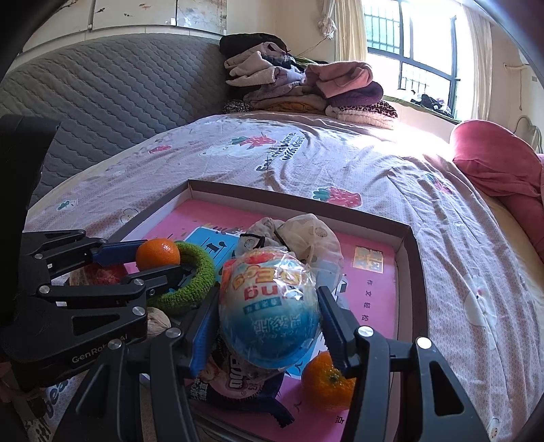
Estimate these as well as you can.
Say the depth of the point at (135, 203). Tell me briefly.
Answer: It's roughly 27 centimeters from the lens.
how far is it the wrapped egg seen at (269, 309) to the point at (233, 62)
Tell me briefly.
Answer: Approximately 141 centimeters.
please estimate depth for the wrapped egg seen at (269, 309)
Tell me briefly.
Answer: Maybe 8 centimeters.
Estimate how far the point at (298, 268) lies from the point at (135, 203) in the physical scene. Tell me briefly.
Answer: 29 centimeters or so.
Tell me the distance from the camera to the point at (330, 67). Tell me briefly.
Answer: Roughly 76 centimeters from the viewpoint.
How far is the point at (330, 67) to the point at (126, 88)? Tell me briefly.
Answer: Somewhere around 94 centimeters.
